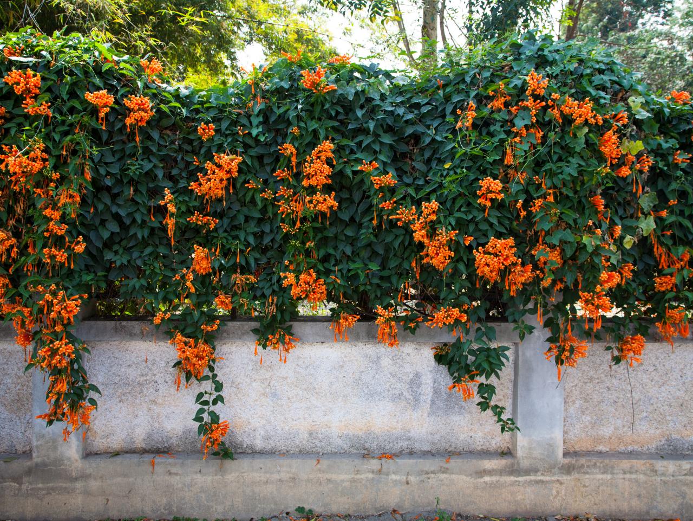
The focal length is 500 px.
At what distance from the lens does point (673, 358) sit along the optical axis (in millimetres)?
3244

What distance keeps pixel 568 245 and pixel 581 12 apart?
13881mm

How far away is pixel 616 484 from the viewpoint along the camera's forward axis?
3234 millimetres

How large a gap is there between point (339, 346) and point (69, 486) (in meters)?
1.91

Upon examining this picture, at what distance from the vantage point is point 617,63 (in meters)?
2.78

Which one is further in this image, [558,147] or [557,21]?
[557,21]

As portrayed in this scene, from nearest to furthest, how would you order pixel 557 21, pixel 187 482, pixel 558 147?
pixel 558 147
pixel 187 482
pixel 557 21

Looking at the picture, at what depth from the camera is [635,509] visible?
324 cm

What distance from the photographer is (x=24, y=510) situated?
124 inches

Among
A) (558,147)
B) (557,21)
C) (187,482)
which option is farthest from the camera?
(557,21)

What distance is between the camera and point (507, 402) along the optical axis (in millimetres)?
3236

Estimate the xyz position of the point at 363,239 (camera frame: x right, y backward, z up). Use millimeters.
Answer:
(93, -2836, 116)

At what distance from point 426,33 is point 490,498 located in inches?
251

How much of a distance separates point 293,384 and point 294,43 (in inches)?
275

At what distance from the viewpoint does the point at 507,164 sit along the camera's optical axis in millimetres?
2703

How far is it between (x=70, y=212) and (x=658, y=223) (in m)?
3.24

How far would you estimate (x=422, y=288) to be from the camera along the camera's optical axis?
3062 mm

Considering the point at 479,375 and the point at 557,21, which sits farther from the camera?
the point at 557,21

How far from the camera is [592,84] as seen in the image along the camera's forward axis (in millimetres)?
2723

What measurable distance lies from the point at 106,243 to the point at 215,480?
1621 mm

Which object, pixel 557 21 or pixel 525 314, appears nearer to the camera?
pixel 525 314

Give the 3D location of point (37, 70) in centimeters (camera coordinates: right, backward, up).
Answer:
(-168, -273, 103)

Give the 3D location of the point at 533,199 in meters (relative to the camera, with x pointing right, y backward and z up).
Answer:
(1.02, -2.74, 0.33)
